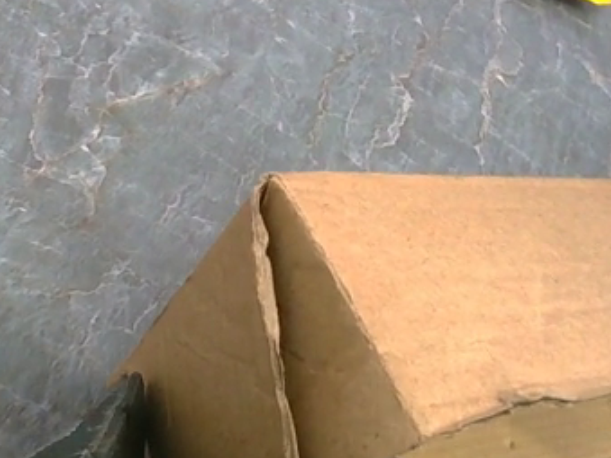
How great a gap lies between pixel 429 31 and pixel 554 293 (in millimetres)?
234

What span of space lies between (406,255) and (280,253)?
0.019 meters

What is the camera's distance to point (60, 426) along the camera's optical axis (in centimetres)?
16.1

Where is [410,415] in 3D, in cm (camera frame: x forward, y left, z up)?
(8.4, -1.2, -2.2)

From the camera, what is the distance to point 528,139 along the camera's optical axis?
32.3cm

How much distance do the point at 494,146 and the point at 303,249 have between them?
222 mm

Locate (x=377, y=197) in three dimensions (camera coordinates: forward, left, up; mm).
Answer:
(117, -11, 5)

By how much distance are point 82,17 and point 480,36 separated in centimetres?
19.2

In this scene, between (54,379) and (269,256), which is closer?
(269,256)

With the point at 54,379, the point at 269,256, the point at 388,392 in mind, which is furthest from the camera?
the point at 54,379

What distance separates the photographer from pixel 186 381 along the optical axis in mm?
126

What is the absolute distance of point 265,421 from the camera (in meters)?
0.103

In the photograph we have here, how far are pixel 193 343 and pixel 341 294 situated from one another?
3.9 cm

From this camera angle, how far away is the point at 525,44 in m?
0.364

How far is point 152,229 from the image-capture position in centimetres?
20.3

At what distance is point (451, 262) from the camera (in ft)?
0.365

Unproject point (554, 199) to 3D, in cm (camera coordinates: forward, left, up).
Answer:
(14.1, -4.7, 0.5)

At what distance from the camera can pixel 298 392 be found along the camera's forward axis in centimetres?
10.0

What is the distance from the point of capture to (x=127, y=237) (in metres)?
0.198

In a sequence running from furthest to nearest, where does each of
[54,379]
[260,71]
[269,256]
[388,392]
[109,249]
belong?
1. [260,71]
2. [109,249]
3. [54,379]
4. [269,256]
5. [388,392]

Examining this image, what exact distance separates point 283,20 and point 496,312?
20.3 cm

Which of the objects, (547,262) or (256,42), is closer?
(547,262)
